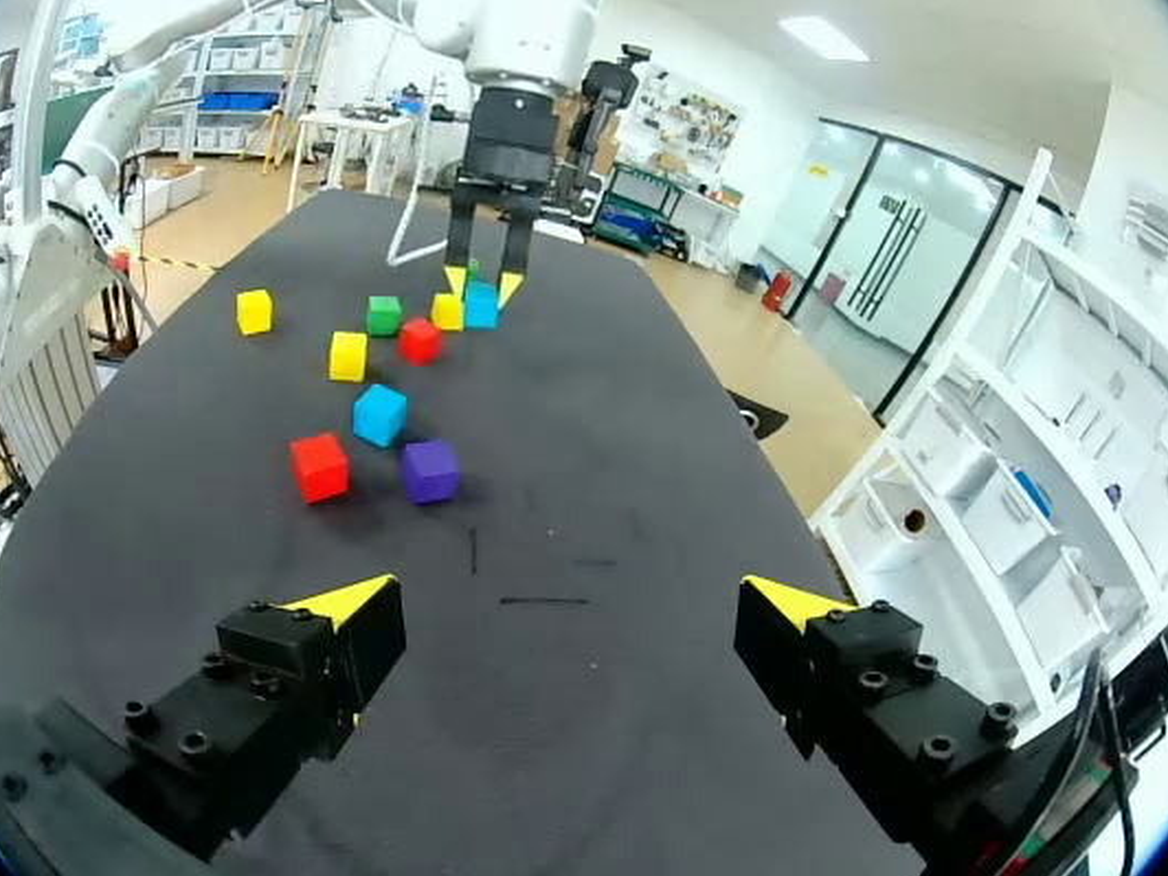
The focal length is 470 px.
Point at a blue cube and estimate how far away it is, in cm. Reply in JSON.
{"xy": [380, 413], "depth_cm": 30.8}
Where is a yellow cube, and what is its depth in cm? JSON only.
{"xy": [350, 347], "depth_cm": 34.8}
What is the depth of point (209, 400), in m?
0.28
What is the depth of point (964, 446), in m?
1.02
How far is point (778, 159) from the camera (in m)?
4.04
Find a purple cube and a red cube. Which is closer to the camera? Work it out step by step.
Purple cube: pixel (429, 464), depth ~ 28.7 cm
Red cube: pixel (321, 464), depth ~ 25.1 cm
Compare the depths: 25.1 < 28.7
Closer: red cube
